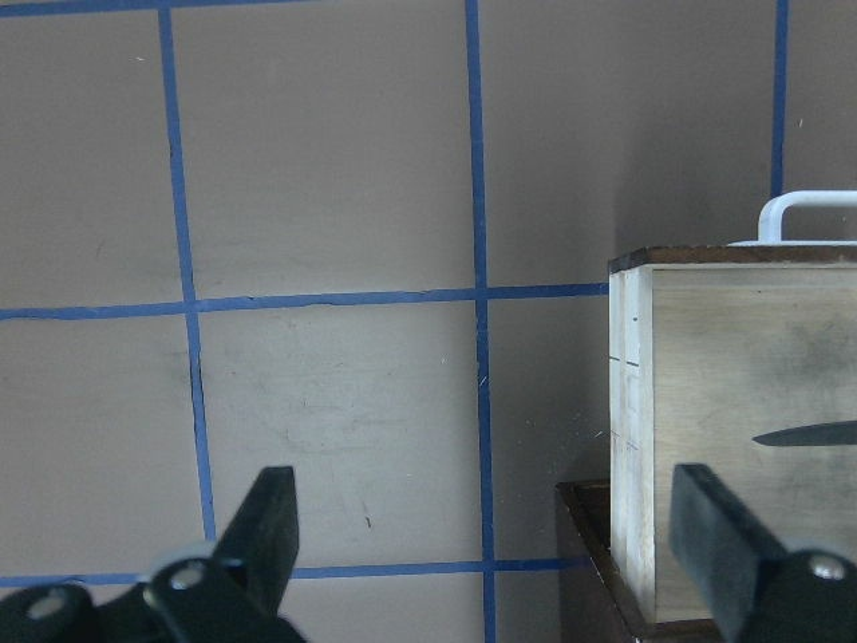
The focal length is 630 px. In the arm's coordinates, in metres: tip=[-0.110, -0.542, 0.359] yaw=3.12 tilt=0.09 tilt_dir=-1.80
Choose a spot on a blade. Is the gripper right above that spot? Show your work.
Blade: pixel (834, 432)
Where the gripper would land: (455, 316)
Offset right in the picture ≈ 0.243 m
Offset up in the picture ≈ -0.065 m
Picture right, in the arm's axes = (cos(yaw), sin(yaw)) = (cos(3.12), sin(3.12)) = (-1.000, 0.022)
Picture up, in the arm's axes = (-sin(yaw), cos(yaw)) = (-0.022, -1.000)
Move = offset right · picture right + offset up · picture up = 0.243 · (-1.000, 0.022) + (-0.065) · (-0.022, -1.000) = (-0.242, 0.070) m
Target = tip + move = (-0.110, -0.542) + (-0.242, 0.070) = (-0.352, -0.472) m
Length of the move = √((-0.242)² + 0.070²) = 0.252 m
Lined up (within 0.02 m)? 0.252 ≥ 0.02, so no
